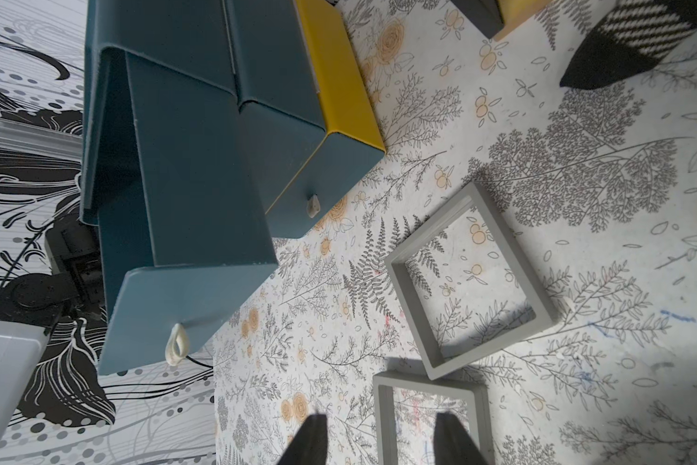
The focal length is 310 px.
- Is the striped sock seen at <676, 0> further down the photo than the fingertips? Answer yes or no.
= no
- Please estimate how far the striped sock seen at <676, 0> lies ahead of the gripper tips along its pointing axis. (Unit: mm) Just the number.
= 127
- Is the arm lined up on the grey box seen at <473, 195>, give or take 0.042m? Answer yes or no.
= no
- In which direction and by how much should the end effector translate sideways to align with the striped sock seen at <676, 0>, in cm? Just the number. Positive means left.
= -14.3
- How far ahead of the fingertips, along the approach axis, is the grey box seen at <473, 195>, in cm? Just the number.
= 16.7
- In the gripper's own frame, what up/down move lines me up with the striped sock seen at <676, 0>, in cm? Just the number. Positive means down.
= -12.2
